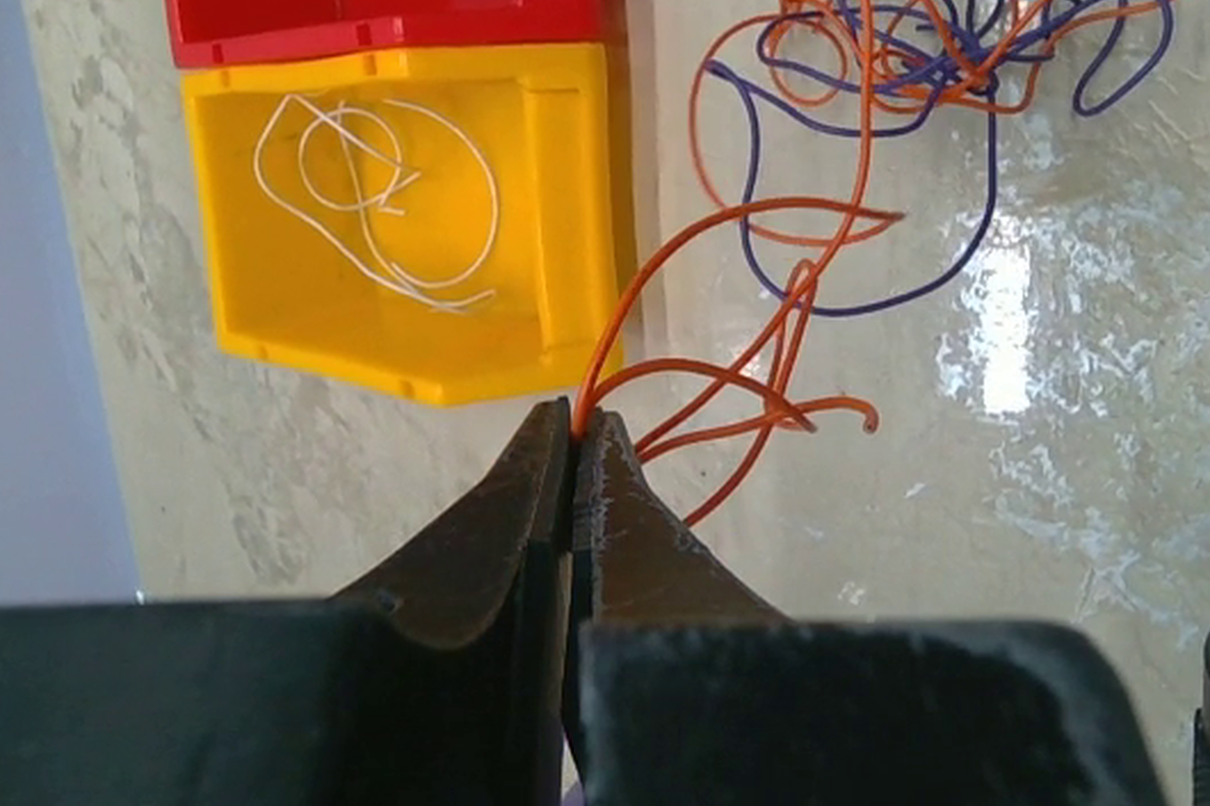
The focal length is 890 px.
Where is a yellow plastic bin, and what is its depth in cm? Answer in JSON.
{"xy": [307, 138], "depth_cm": 39.6}
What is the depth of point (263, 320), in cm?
38.3
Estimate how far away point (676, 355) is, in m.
0.341
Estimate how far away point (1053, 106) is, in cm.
24.8
